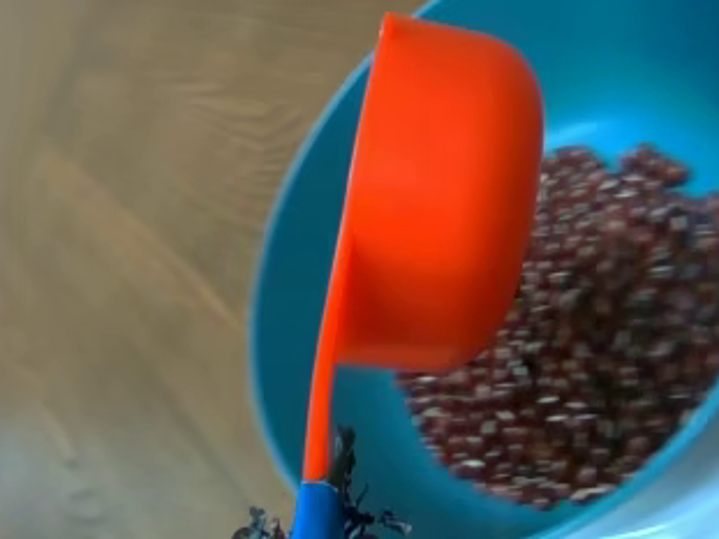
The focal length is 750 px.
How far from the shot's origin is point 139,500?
44.5 cm

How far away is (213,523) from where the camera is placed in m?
0.386

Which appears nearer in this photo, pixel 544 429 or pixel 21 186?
pixel 544 429

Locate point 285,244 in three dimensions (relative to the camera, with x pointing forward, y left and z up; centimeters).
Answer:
(25.9, 2.6, 0.9)

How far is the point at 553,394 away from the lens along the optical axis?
0.215 meters

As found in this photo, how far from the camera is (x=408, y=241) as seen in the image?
0.115 m

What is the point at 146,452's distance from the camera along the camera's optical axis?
0.458m

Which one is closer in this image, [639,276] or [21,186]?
[639,276]

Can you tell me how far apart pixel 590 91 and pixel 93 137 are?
60.4 centimetres

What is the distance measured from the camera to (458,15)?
0.236 m

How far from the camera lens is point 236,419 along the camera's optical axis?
0.407 m

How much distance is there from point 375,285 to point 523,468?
118 millimetres

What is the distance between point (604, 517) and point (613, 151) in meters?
0.140

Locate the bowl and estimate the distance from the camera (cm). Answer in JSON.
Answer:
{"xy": [708, 21], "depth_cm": 18.5}

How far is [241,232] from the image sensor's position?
0.476m

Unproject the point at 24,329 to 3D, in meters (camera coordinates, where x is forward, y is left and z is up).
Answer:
(0.686, 0.313, -0.056)

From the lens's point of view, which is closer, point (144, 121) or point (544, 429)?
point (544, 429)

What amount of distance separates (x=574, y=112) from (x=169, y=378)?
1.039 ft
